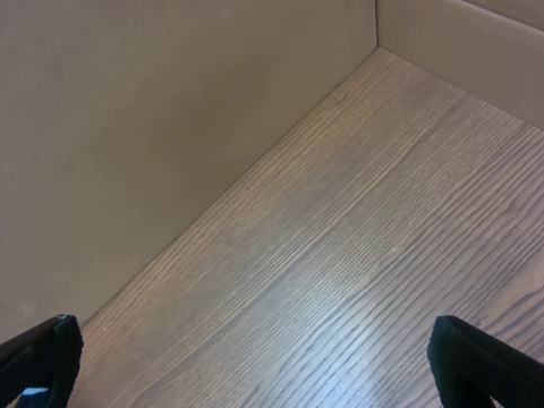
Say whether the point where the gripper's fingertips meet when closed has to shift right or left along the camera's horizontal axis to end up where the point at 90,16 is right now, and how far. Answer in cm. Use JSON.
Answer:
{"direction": "left", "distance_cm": 15.1}

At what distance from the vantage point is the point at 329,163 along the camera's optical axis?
569 millimetres

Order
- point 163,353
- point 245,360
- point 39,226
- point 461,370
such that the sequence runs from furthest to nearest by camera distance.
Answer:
point 163,353, point 245,360, point 39,226, point 461,370

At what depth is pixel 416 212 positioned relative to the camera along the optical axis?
50.6cm

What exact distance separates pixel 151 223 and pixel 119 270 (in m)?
0.10

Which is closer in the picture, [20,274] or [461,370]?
[461,370]

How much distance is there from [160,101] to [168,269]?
27.9 centimetres

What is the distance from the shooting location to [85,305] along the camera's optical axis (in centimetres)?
55.1

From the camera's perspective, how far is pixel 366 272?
49.2 cm

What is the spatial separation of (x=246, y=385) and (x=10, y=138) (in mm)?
396

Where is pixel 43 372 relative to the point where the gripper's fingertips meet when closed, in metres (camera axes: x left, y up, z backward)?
(0.044, -0.003, 0.017)

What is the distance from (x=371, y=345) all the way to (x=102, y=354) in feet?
1.32

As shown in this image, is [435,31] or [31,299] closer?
[31,299]

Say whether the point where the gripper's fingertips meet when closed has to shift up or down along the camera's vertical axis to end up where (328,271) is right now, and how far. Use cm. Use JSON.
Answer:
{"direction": "down", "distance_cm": 5.7}

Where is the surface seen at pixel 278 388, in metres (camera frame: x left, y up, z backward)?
(-0.007, -0.234, -0.467)

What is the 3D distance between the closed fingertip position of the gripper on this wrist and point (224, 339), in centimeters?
44.6

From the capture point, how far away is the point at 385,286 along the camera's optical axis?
48.0 centimetres

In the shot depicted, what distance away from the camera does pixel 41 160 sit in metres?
0.36

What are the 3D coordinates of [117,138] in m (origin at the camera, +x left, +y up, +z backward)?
(0.174, 0.073, -0.401)

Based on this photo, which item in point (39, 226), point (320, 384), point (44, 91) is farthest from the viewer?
point (320, 384)

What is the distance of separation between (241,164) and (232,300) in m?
0.21

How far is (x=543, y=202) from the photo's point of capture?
469mm

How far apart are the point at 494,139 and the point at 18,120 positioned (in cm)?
56.7

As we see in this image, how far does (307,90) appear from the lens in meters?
0.57

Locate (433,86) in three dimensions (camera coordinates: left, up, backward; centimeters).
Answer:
(-24.4, 17.8, -57.0)

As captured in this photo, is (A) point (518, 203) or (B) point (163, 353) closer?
(A) point (518, 203)

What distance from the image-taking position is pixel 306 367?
1.531ft
